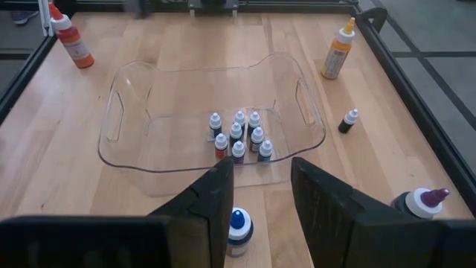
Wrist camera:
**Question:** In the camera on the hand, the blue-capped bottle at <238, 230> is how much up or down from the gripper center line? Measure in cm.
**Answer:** down 11.2 centimetres

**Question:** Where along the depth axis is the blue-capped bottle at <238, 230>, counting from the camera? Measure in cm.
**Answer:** 23.2 centimetres

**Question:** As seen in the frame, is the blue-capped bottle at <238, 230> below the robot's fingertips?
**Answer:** yes

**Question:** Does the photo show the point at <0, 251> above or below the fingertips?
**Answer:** below

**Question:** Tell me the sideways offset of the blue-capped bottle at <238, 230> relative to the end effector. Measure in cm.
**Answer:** left 1.1 centimetres

